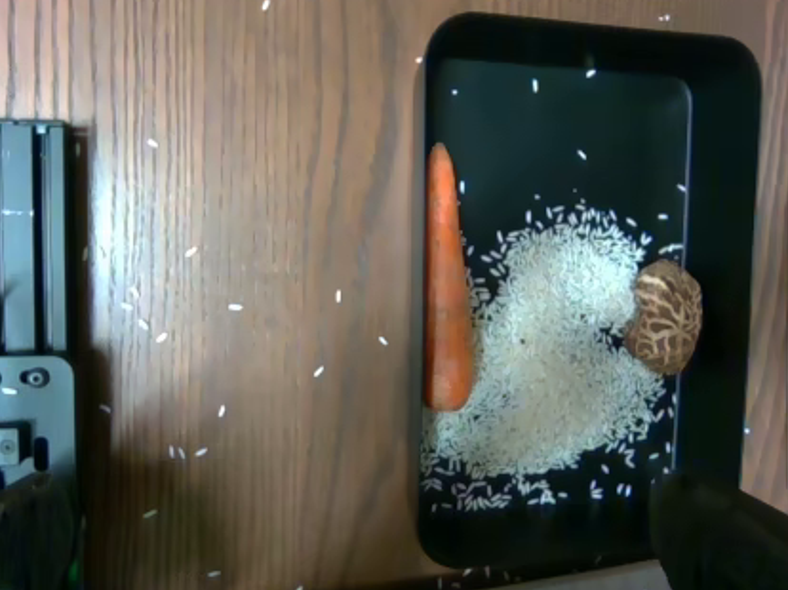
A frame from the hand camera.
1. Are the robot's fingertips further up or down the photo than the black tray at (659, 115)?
The robot's fingertips are further down in the photo.
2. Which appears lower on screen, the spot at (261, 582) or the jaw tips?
In the shot, the spot at (261, 582) appears lower than the jaw tips.
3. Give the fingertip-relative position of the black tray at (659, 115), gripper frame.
169 millimetres right, 5 millimetres up and 287 millimetres forward in the gripper frame.
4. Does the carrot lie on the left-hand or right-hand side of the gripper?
That's right.
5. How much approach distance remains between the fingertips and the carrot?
Still 201 millimetres.
